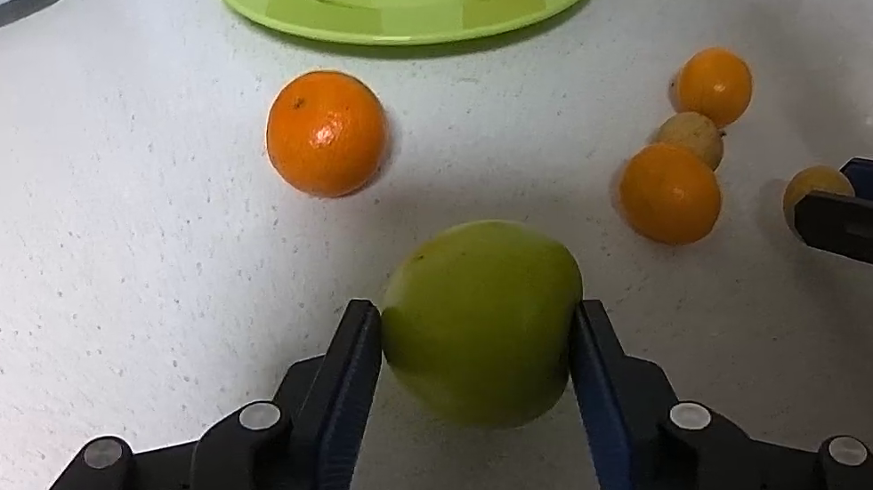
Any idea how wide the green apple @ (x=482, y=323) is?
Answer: 4.0 cm
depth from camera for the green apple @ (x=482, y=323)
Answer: 10.1 cm
